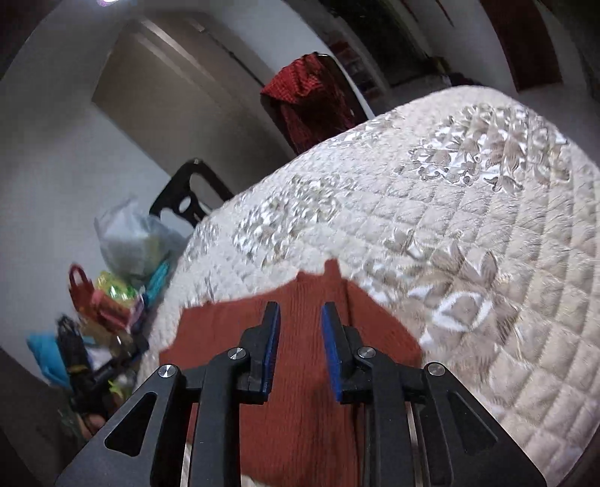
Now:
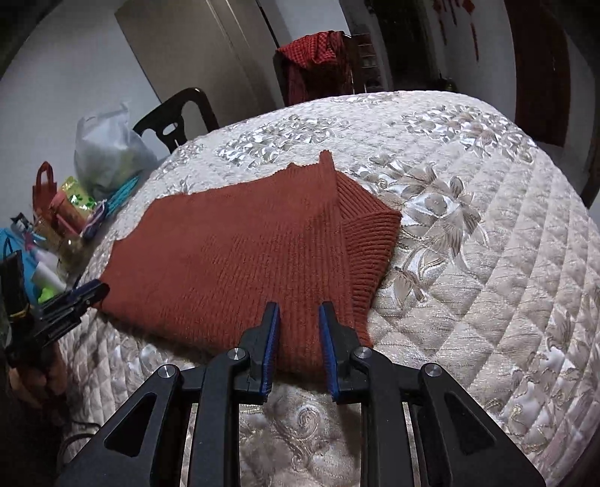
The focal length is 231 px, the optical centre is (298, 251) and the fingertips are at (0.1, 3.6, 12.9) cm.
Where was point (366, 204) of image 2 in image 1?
[381, 329]
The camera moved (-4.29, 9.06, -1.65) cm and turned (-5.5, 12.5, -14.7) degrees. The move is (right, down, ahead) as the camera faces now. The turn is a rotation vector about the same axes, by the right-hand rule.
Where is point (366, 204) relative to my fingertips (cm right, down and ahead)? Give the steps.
Match in image 1: (381, 329)
Lens distortion: too large to triangulate
Estimated depth ≈ 16.7 cm
Right of the camera ≈ 5.2 cm
Down from the camera ≈ -3.6 cm
From the fingertips = (right, down, depth) - fingertips = (5.2, -3.6, 16.7) - (0.1, 3.6, 12.9) = (5.1, -7.2, 3.8) cm
Between the fingers? no
